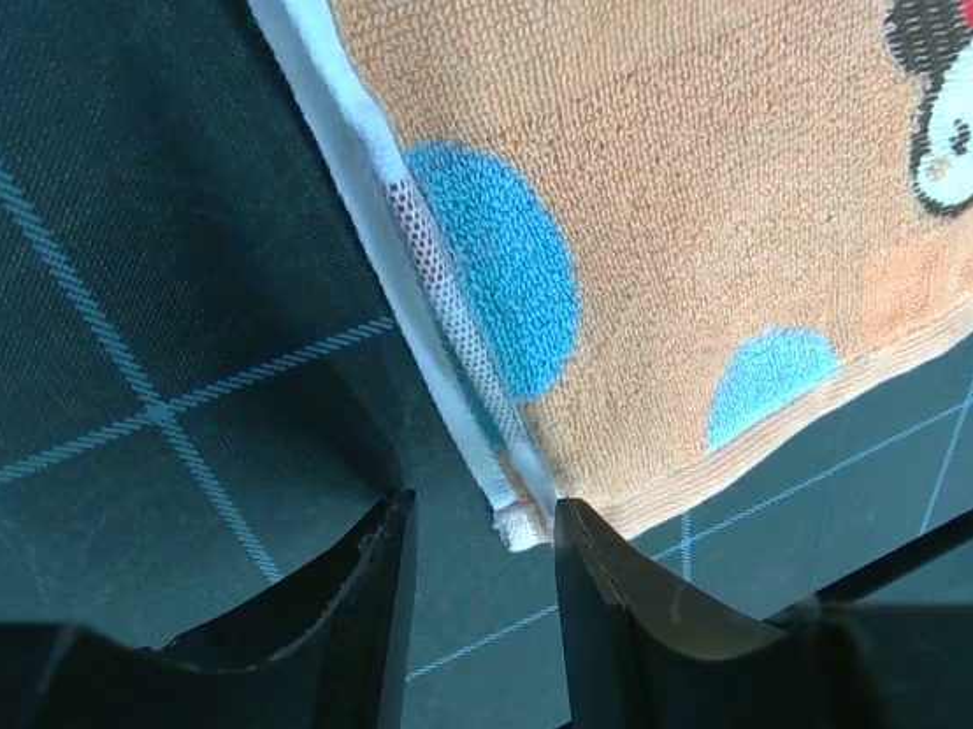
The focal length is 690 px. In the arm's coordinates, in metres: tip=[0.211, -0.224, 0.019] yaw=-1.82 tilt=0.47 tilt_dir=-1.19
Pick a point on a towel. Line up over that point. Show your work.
Towel: pixel (661, 227)
Spot straight below the gripper: (472, 488)
Error right in the picture ≈ 0.036 m
Error up in the picture ≈ 0.058 m
Picture right, in the arm's axes = (cos(yaw), sin(yaw)) = (cos(-1.82), sin(-1.82)) = (-0.247, -0.969)
Picture up, in the arm's axes = (-sin(yaw), cos(yaw)) = (0.969, -0.247)
Move = error right × picture right + error up × picture up = 0.036 × (-0.247, -0.969) + 0.058 × (0.969, -0.247) = (0.047, -0.049) m
Target = tip + move = (0.211, -0.224) + (0.047, -0.049) = (0.258, -0.273) m
Length of the move = √(0.047² + (-0.049)²) = 0.068 m
Lined up already (within 0.02 m)? 0.068 ≥ 0.02, so no
